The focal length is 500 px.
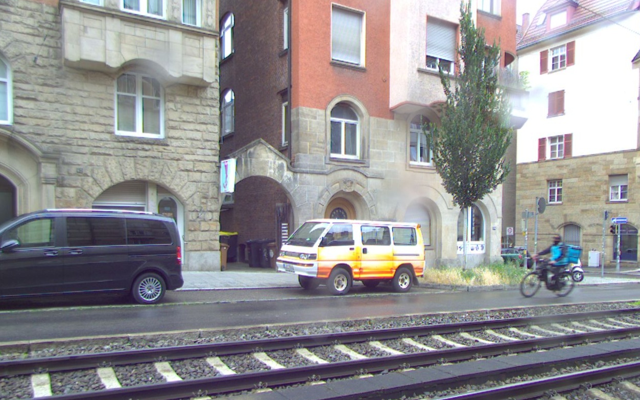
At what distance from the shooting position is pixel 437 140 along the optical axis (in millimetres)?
17599

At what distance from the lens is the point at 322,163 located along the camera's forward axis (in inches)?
732

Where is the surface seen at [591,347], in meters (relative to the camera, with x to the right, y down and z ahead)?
(3.74, 1.96, 6.88)

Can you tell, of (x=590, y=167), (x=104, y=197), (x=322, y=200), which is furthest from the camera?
(x=590, y=167)

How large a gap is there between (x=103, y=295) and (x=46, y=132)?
18.0 feet

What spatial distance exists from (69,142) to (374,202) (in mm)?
10844

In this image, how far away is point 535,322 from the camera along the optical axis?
32.5 ft

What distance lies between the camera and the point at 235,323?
7.55 metres

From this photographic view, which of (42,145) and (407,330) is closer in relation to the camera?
(407,330)

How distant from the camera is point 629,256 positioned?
3449 cm

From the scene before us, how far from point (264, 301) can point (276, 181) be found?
7.34 m

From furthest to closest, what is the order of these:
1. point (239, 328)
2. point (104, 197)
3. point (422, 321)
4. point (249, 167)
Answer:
1. point (249, 167)
2. point (104, 197)
3. point (422, 321)
4. point (239, 328)

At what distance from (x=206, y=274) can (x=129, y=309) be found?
4703 mm

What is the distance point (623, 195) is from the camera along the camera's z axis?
30.6 meters

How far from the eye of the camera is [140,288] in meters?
10.3

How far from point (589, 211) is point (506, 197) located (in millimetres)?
9933

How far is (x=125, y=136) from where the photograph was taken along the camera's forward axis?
587 inches

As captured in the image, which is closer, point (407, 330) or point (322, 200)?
point (407, 330)

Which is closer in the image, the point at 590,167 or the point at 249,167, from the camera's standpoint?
the point at 249,167

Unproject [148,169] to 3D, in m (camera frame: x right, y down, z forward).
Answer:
(-5.16, -0.87, 15.18)

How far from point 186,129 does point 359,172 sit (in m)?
6.81

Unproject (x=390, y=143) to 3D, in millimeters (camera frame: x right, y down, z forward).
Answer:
(2818, -2144, 20321)

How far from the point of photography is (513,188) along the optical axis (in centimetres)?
4192
